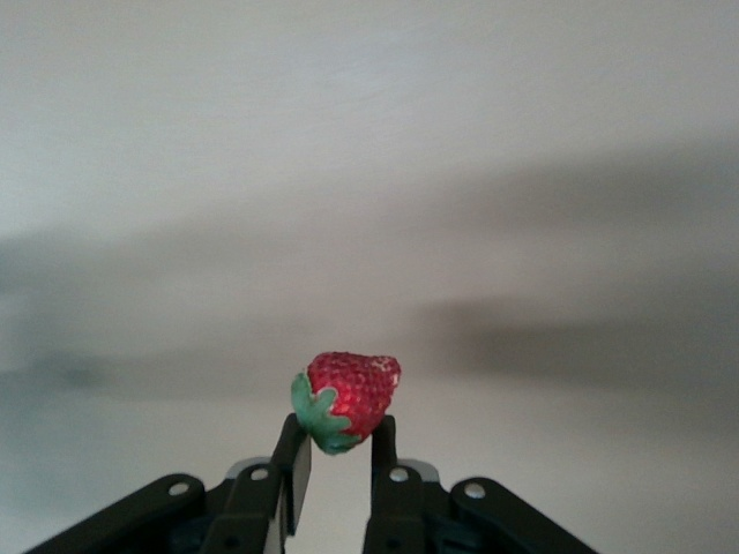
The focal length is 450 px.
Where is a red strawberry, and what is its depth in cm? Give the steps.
Position in the image: (342, 395)
Edges: (307, 429), (385, 356)
Size in the image = √((385 − 307)² + (429 − 356)²) = 107 px
True size ≈ 3.4 cm
Distance = focal length × true size / size in the image = 450 × 3.4 / 107 = 14.3 cm
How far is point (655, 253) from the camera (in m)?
0.20
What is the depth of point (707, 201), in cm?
19.3
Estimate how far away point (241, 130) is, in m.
0.24
